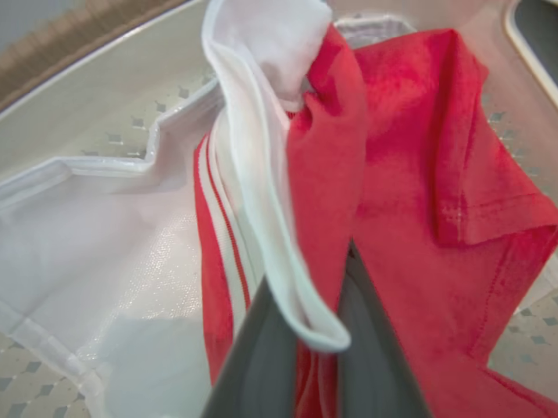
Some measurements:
farther object (the point at (149, 195) | the point at (522, 20)) - The point at (149, 195).
viewer distance to the point at (458, 260) - 0.139 m.
distance camera to the point at (471, 86) - 0.128 m.
